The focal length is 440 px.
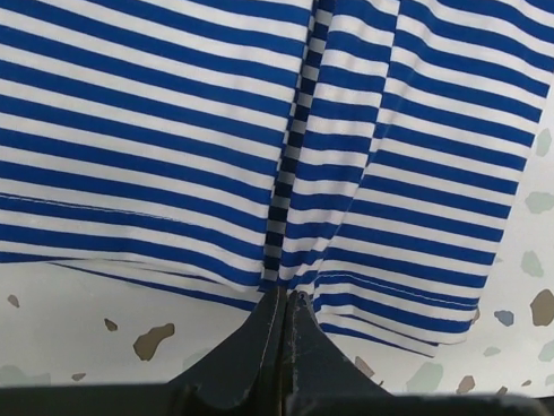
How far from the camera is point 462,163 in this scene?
166 millimetres

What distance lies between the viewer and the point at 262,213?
16.3 cm

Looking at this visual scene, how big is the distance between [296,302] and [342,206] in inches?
1.90

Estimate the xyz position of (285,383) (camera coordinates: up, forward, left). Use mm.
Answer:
(-31, 76, -2)

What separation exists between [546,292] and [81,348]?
203 millimetres

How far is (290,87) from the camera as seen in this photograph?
155 millimetres

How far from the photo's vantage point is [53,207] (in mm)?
156

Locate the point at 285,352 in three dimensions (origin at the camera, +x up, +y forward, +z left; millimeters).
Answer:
(-31, 92, -2)

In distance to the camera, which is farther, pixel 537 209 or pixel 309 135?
pixel 537 209

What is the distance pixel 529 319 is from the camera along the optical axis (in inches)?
7.72

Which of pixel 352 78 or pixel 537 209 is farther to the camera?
pixel 537 209

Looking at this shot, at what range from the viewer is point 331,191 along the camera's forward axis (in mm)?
161

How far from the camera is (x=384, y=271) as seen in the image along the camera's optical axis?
174mm

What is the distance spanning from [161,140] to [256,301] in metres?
0.071

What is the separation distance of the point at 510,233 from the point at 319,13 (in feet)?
0.399

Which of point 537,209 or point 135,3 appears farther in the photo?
point 537,209

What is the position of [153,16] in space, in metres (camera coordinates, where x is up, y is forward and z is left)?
(0.062, 0.148, 0.040)

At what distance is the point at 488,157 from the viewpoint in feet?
0.547

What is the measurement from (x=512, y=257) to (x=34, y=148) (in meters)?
0.193

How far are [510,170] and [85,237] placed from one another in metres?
0.162

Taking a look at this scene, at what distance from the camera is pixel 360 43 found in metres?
0.152
